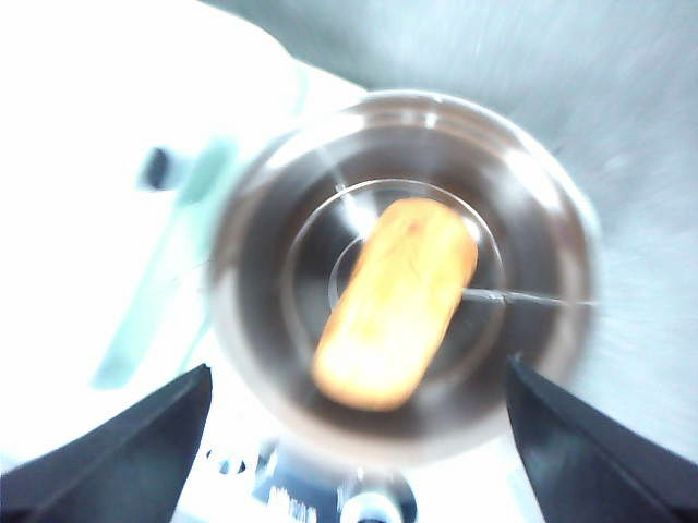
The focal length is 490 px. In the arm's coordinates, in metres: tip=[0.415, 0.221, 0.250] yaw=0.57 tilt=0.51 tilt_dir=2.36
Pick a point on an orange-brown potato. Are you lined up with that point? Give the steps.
Orange-brown potato: at (397, 301)
Where the gripper would land: (381, 356)
Error right in the picture ~ 0.007 m
Error up in the picture ~ 0.022 m
Picture right, in the arm's axes = (cos(yaw), sin(yaw)) = (cos(0.57), sin(0.57)) = (0.842, 0.540)
Picture up, in the arm's axes = (-sin(yaw), cos(yaw)) = (-0.540, 0.842)
Move = error right * picture right + error up * picture up = 0.007 * (0.842, 0.540) + 0.022 * (-0.540, 0.842) = (-0.006, 0.022) m
Target = tip + move = (0.415, 0.221) + (-0.006, 0.022) = (0.409, 0.243) m
Distance to move = sqrt((-0.006)**2 + 0.022**2) = 0.023 m
Lined up (within 0.02 m)? 0.023 >= 0.02, so no
